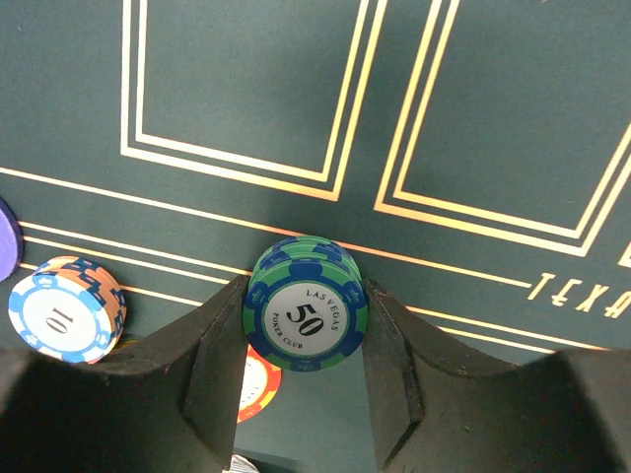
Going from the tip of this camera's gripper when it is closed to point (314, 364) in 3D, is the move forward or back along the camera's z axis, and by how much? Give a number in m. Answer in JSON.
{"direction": "back", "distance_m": 0.019}

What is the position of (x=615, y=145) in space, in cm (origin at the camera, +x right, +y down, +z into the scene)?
(9.8, -2.9, 12.4)

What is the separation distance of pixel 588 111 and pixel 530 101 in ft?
0.06

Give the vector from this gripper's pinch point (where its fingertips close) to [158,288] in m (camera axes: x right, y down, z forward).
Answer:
(-0.060, 0.003, 0.008)

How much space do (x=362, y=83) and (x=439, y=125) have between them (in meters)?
0.03

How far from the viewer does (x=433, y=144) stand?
0.13m

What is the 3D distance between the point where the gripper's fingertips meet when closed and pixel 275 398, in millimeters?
63

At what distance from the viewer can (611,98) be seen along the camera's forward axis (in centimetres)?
11.9

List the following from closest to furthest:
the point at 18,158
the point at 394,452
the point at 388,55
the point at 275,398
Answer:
the point at 394,452 → the point at 388,55 → the point at 18,158 → the point at 275,398

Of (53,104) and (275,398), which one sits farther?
(275,398)

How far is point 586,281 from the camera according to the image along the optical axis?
143 millimetres

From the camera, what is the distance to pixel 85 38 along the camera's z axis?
0.12m

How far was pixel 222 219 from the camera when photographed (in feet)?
0.47

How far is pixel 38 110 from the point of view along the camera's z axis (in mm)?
132

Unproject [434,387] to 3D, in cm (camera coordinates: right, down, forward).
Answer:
(1.9, 2.4, 6.0)

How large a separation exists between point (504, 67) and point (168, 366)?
4.83 inches

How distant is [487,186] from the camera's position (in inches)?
5.21

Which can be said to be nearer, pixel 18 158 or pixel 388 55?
pixel 388 55

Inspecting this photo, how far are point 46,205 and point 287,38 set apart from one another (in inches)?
4.28

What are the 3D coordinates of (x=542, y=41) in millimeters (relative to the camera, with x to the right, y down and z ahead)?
(68, -58, 114)

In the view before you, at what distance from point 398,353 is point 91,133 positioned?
0.407ft

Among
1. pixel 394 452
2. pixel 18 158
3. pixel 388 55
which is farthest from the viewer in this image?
pixel 18 158

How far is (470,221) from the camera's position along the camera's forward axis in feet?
0.45

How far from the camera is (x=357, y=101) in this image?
0.12 metres

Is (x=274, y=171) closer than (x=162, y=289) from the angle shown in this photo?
Yes

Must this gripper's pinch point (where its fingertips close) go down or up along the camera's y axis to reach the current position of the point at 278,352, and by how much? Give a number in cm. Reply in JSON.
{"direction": "down", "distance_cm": 2.0}
